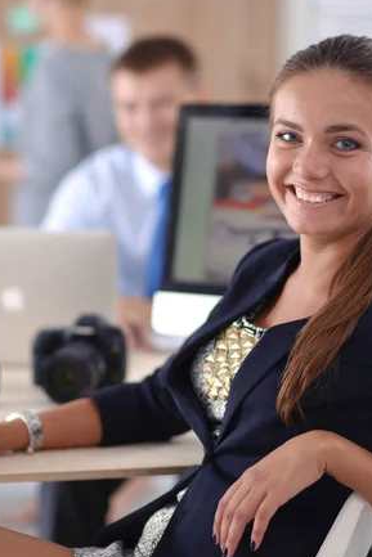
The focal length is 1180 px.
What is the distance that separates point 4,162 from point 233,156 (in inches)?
112

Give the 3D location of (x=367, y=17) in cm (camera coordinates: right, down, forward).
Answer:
(75, -109, 490)

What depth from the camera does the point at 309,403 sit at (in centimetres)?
134

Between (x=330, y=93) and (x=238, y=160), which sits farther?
(x=238, y=160)

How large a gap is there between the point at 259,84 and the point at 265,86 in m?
0.04

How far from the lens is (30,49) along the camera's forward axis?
16.2ft

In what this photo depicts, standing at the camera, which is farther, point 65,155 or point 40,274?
point 65,155

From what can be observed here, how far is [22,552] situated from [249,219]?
40.4 inches

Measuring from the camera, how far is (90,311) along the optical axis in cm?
232

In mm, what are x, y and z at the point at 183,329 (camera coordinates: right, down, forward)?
(-5, 98, 2263)

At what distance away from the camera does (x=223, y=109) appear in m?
2.28

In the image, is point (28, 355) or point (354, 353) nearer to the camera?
point (354, 353)

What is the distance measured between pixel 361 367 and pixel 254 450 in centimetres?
16

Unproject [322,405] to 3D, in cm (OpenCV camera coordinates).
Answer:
(15, 14, 134)

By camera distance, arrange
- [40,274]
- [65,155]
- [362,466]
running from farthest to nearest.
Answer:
[65,155]
[40,274]
[362,466]

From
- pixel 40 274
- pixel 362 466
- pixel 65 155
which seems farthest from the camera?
pixel 65 155

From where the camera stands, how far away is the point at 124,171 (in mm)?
3046

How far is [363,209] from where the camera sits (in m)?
1.42

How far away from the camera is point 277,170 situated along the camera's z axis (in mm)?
1474

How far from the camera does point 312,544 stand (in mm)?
1336

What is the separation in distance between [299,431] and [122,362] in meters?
0.74

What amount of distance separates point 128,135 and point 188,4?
1932mm

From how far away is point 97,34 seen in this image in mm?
4962
